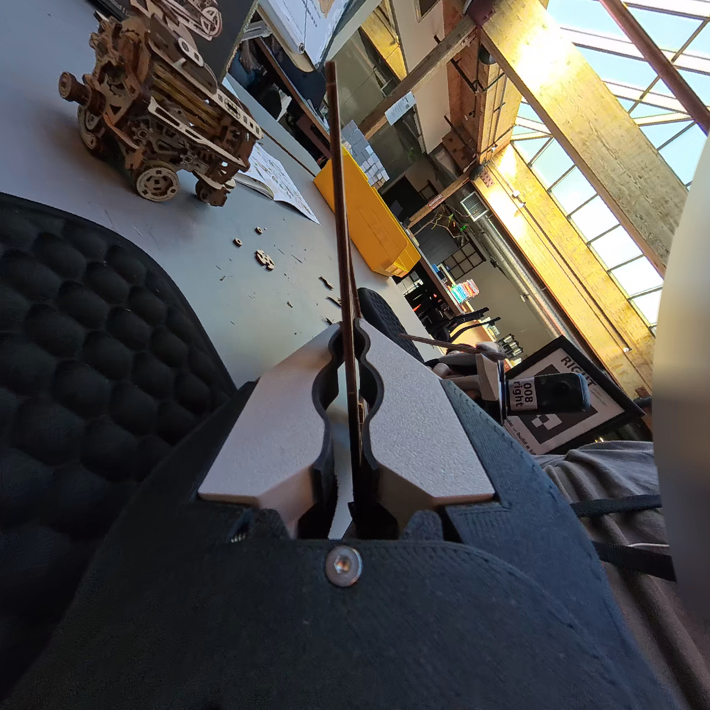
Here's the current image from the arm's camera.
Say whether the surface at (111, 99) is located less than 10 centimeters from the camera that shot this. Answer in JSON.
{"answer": false}
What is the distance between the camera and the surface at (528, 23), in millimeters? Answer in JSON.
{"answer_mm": 3644}
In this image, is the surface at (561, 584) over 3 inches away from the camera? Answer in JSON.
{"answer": false}
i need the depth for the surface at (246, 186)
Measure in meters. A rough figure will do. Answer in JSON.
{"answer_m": 0.36}
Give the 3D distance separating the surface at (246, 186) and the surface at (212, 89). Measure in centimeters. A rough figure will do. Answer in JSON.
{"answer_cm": 19}
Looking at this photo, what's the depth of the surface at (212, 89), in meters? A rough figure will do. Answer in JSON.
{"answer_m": 0.18}
